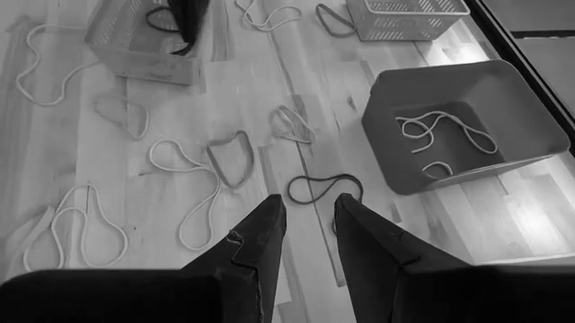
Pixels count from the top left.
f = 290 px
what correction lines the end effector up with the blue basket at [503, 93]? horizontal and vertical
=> right by 25.2 cm and up by 0.7 cm
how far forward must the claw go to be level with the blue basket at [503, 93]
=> approximately 26.1 cm
